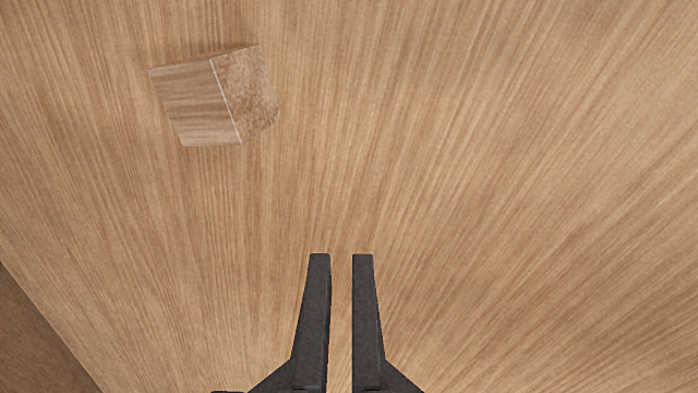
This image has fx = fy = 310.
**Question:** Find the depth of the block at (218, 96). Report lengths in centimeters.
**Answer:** Somewhere near 14 cm.

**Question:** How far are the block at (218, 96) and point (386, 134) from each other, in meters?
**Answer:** I'd say 0.09 m.

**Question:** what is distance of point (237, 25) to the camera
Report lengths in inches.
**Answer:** Maybe 6 in.

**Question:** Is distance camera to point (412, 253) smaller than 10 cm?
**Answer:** No

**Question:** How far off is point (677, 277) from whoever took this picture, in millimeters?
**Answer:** Roughly 159 mm from the viewpoint.

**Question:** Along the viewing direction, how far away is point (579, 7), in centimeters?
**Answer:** I'd estimate 12 cm.

